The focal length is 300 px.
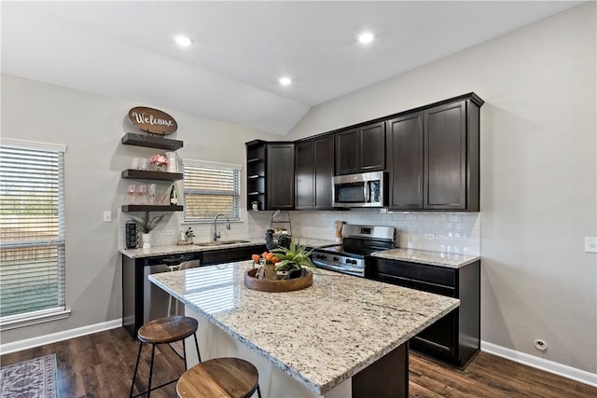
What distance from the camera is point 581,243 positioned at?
248cm

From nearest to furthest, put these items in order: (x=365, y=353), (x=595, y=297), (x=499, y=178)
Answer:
(x=365, y=353) → (x=595, y=297) → (x=499, y=178)

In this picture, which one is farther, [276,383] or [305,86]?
[305,86]

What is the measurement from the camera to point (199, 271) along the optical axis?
7.88ft

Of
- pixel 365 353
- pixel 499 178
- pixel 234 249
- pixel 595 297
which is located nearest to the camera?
pixel 365 353

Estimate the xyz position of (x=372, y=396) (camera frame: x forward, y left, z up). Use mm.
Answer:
(1433, -349, -930)

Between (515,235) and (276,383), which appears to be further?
(515,235)

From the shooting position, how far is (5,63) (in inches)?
116

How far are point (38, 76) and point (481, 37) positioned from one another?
4.50m

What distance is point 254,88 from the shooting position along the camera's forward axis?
4168 mm

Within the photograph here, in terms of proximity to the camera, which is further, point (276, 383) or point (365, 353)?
point (276, 383)

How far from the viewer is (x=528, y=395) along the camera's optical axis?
2.25 metres

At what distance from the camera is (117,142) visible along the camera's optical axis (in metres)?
3.67

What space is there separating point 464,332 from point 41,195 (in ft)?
14.4

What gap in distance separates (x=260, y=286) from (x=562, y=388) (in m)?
2.51

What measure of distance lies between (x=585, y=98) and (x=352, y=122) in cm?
244

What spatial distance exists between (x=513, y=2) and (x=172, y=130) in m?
3.84

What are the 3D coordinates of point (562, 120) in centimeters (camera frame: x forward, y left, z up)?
(257, -223, 66)

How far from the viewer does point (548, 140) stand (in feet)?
8.66

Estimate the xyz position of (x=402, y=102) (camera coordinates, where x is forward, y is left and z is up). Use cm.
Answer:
(374, -128, 119)

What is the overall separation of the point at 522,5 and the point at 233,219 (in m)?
4.13

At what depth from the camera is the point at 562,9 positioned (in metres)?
2.57

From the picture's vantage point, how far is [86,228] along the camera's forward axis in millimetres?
3438
